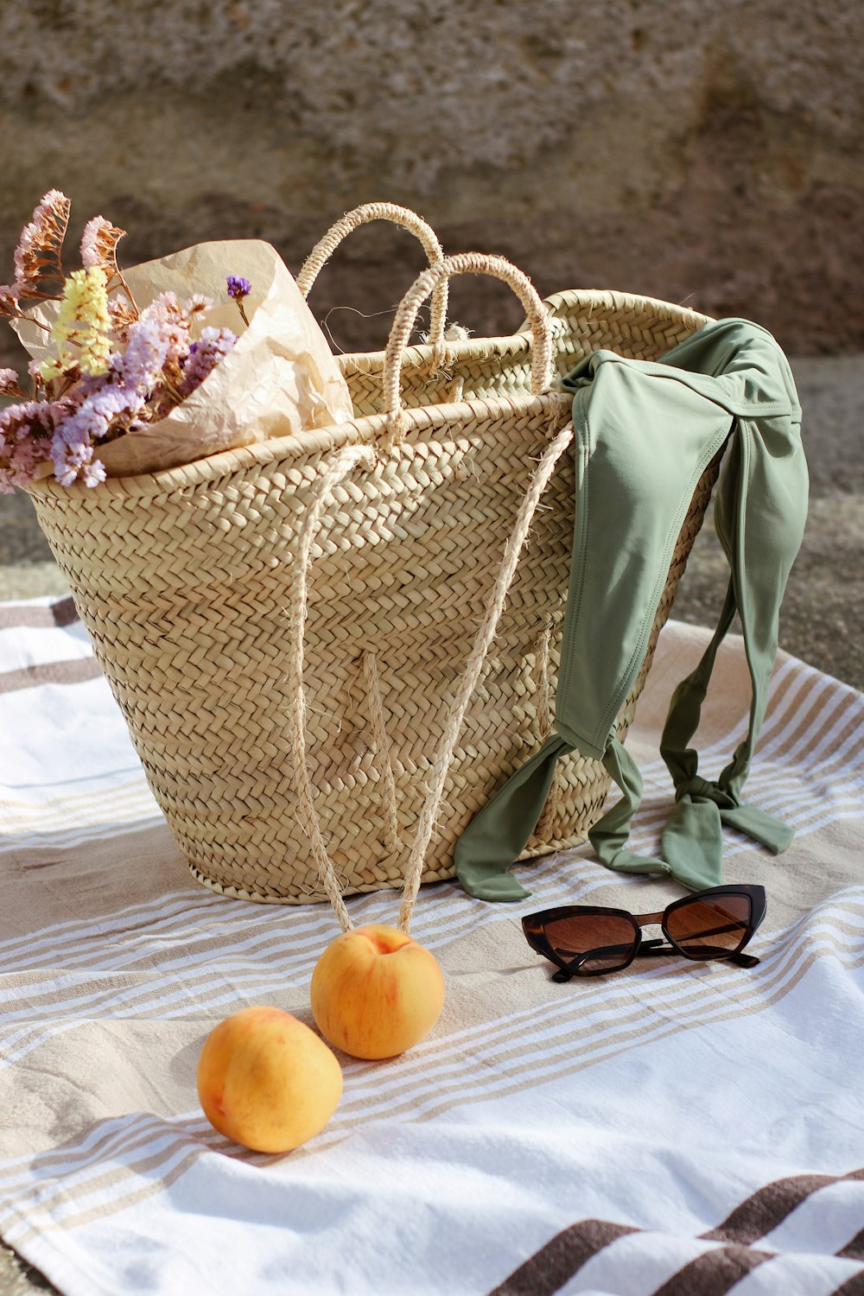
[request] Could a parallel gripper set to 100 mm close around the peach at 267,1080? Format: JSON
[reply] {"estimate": true}
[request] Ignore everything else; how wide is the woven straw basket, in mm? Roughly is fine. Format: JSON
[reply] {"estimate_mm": 410}
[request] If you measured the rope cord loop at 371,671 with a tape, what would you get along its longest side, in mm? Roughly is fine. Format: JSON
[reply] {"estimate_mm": 322}
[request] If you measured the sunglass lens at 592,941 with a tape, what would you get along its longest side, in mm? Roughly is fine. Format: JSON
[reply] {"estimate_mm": 52}
